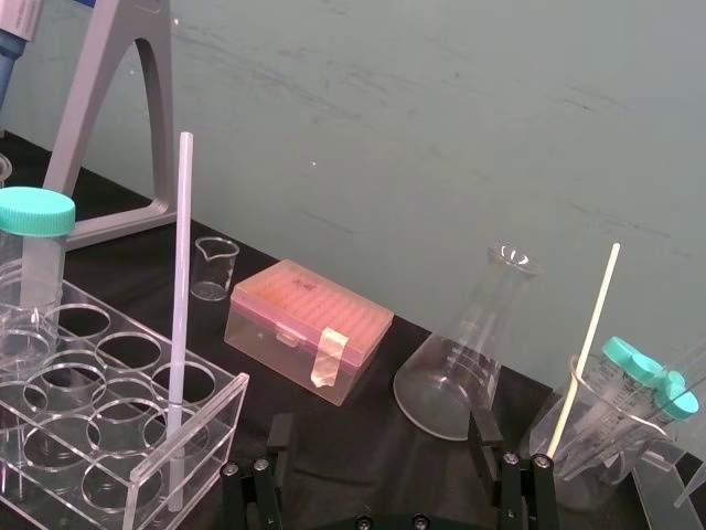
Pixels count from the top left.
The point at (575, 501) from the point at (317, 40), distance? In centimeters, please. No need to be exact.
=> approx. 68 cm
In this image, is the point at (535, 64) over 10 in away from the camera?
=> yes
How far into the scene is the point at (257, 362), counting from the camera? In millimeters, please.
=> approx. 351 mm
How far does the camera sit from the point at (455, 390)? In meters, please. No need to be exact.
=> approx. 0.34 m
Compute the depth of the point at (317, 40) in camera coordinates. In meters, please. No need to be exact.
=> approx. 0.68 m
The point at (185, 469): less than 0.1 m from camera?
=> no
